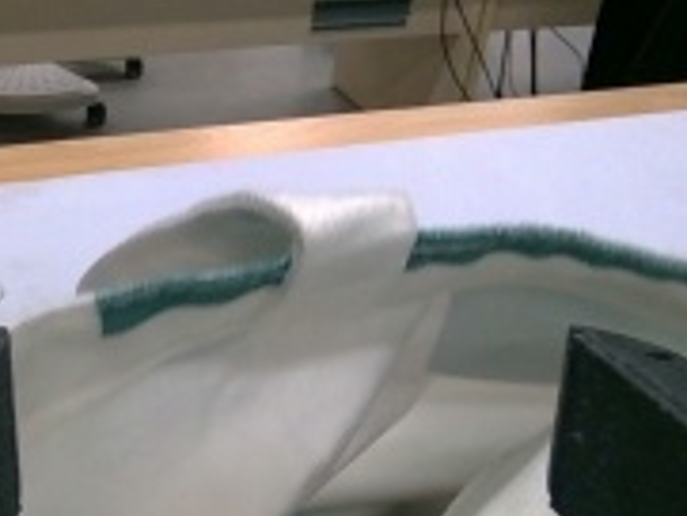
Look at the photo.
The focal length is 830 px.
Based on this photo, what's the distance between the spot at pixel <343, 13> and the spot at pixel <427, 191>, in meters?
1.211 meters

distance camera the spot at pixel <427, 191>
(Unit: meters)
0.510 meters

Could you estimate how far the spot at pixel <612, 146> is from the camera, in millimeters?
599 millimeters

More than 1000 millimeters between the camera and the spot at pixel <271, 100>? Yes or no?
yes

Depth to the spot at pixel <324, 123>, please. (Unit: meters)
0.629 meters

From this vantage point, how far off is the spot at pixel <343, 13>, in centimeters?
164.3 centimeters

